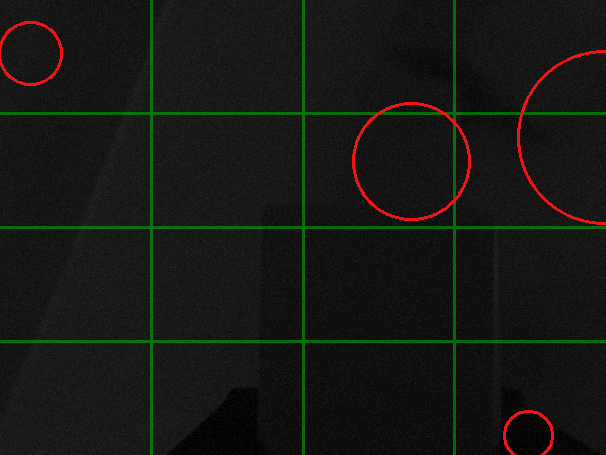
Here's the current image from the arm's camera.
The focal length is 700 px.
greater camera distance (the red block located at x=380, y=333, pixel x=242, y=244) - pixel x=242, y=244
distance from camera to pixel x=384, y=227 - 8.5 cm
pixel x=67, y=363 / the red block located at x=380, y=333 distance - 17.9 cm
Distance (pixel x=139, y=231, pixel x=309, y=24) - 8.7 cm
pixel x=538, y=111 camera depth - 19.8 cm
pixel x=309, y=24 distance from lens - 23.0 cm
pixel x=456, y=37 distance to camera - 19.1 cm
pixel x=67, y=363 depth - 23.3 cm
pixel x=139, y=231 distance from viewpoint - 23.4 cm
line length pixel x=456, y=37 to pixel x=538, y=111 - 3.1 cm
